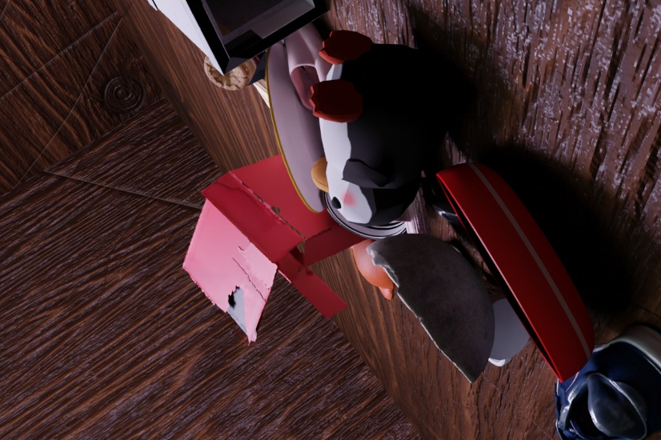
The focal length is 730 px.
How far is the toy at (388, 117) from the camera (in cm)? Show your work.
Edge pixels: (365, 35), (365, 226)
Physical span ≈ 18.1 cm
Span in the image = 226 - 35 = 191 px
Distance from the camera = focal length · physical span / span in the image = 730 · 18.1 / 191 = 69.2 cm
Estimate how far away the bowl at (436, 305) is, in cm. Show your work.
Edge pixels: (374, 241), (478, 377)
Physical span ≈ 18.2 cm
Span in the image = √((478 - 374)² + (377 - 241)²) = 171 px
Distance from the camera = focal length · physical span / span in the image = 730 · 18.2 / 171 = 77.7 cm
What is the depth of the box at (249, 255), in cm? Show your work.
Edge pixels: (209, 185), (329, 317)
Physical span ≈ 25.8 cm
Span in the image = √((329 - 209)² + (317 - 185)²) = 178 px
Distance from the camera = focal length · physical span / span in the image = 730 · 25.8 / 178 = 105.8 cm
